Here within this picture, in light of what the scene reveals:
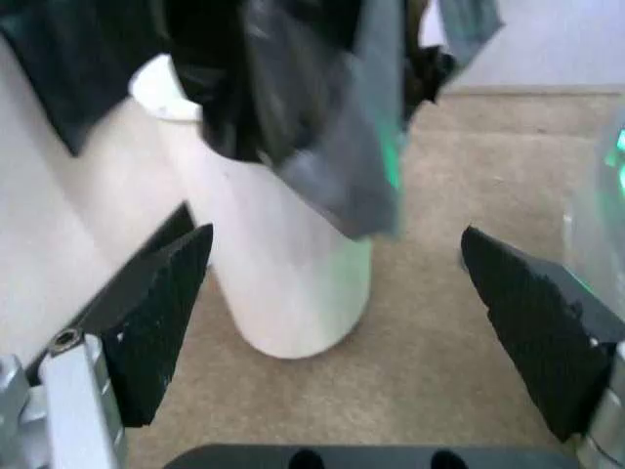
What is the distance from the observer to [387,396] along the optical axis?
0.357m

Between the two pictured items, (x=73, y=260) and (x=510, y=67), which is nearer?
(x=73, y=260)

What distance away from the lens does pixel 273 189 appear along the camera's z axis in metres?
0.240

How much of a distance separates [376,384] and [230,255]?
205mm

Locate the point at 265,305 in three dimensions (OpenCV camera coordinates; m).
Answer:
(-0.047, 0.052, 0.320)

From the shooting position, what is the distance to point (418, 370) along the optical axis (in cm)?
37.0

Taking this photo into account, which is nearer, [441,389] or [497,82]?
[441,389]

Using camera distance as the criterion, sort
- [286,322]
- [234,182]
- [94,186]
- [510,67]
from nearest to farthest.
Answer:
[234,182] < [286,322] < [94,186] < [510,67]

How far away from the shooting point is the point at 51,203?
15.73 inches

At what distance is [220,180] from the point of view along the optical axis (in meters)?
0.238

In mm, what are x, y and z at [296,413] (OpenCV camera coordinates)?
(-17, 150, 355)

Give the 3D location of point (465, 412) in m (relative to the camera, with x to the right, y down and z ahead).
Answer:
(0.163, 0.139, 0.331)

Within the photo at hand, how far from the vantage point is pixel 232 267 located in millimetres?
300

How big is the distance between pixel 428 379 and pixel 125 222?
1.548 feet

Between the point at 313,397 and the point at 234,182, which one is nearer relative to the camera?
the point at 234,182

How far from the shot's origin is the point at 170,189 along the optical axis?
565 millimetres

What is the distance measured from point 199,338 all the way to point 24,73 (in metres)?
0.305

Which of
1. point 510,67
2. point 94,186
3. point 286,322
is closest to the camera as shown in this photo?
point 286,322

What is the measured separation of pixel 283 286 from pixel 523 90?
0.722 metres

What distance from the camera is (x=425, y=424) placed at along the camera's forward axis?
334mm

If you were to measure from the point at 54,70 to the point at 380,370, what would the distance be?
469 mm

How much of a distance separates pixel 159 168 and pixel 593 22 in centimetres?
88.4

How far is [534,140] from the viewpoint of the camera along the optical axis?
0.602 metres
